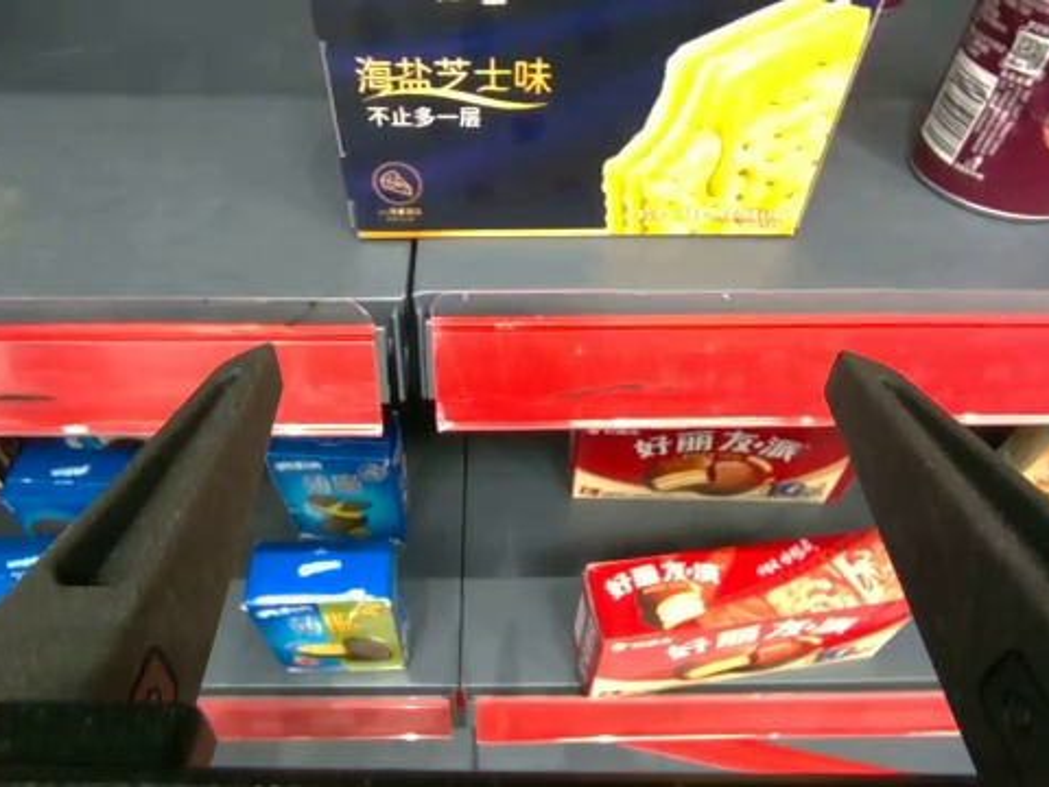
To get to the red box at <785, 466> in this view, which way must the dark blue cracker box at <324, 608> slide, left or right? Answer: Right.
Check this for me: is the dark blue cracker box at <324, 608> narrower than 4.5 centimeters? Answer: No.
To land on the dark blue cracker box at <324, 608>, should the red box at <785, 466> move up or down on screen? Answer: Down.
